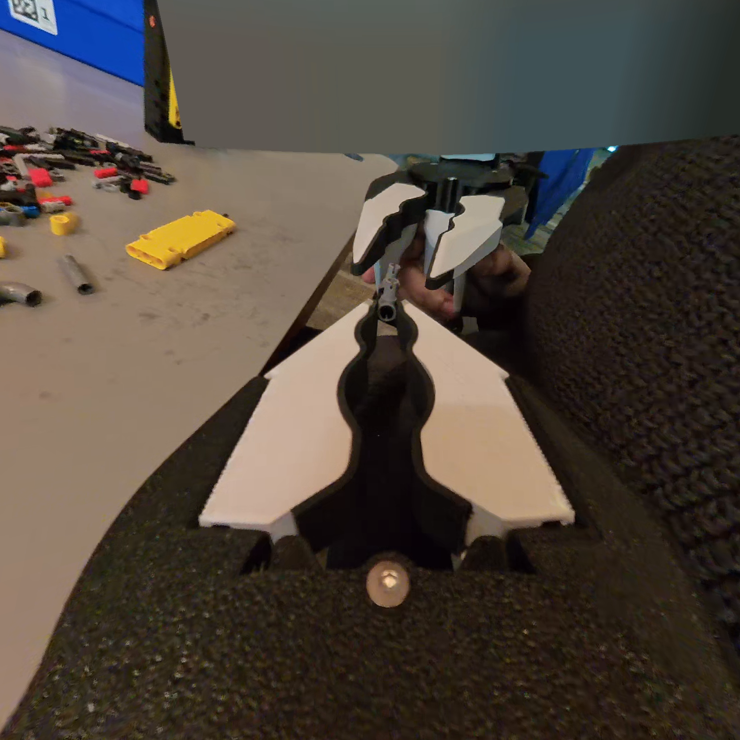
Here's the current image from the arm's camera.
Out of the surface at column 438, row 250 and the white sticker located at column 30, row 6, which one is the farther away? white sticker located at column 30, row 6
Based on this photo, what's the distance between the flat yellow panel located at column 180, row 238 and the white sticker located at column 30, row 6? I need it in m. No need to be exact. 0.38
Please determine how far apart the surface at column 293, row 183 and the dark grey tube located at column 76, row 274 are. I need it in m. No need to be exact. 0.24
